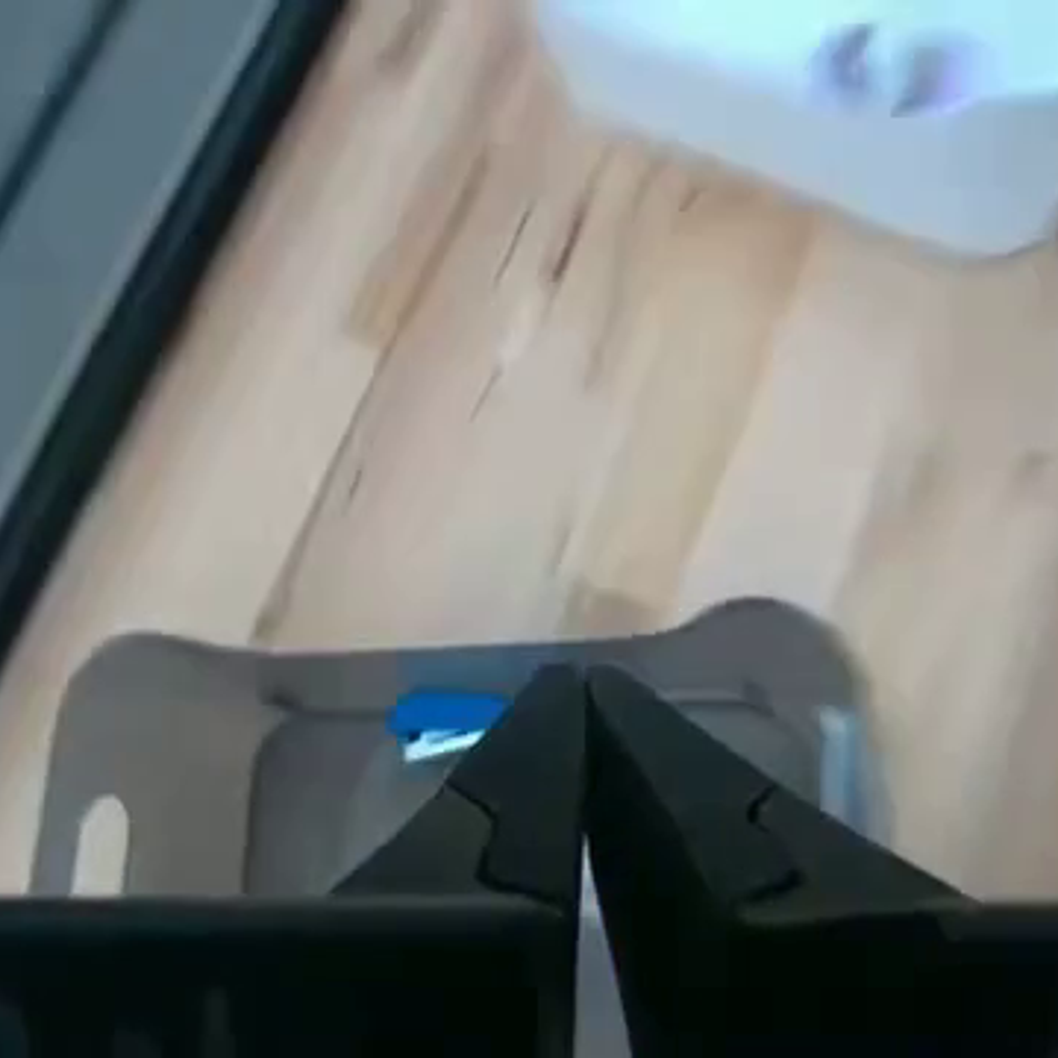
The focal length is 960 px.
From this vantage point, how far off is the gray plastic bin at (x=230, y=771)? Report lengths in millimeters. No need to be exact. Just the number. 291
